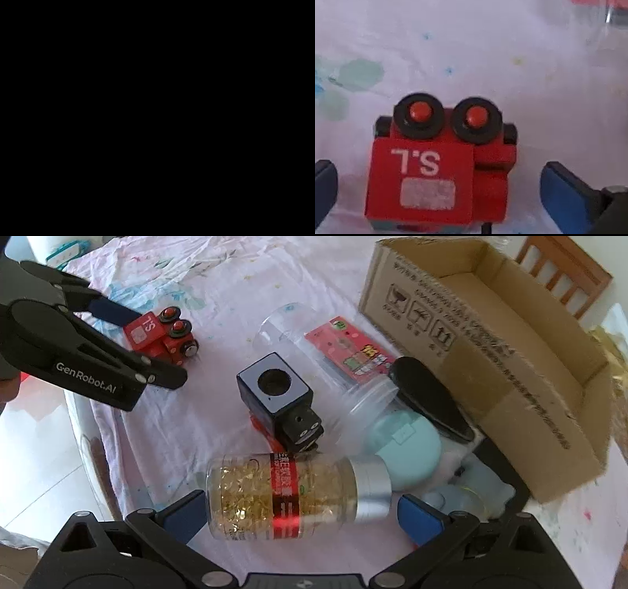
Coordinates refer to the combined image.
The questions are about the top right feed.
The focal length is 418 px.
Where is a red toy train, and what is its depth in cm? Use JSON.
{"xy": [439, 173], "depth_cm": 13.2}
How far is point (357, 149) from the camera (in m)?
0.168
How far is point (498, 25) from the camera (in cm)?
21.1
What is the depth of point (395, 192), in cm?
12.9
